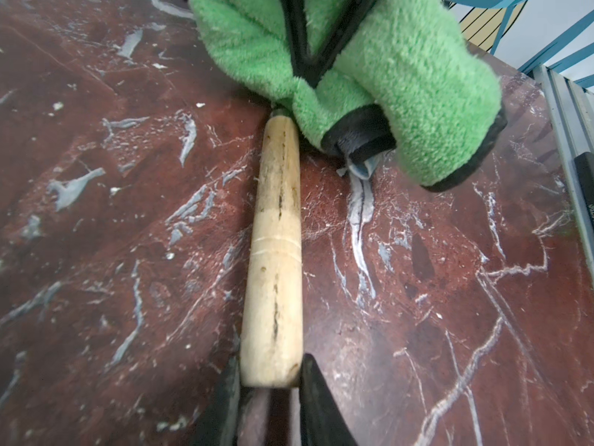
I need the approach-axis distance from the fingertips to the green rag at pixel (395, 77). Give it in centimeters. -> approximately 5.7 centimeters
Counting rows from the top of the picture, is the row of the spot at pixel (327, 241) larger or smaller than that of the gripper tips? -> smaller
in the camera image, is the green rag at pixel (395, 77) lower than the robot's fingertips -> no
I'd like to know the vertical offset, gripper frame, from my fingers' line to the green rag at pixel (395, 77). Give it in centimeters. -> up 9.2 centimeters
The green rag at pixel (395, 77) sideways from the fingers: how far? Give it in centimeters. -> right 5.3 centimeters
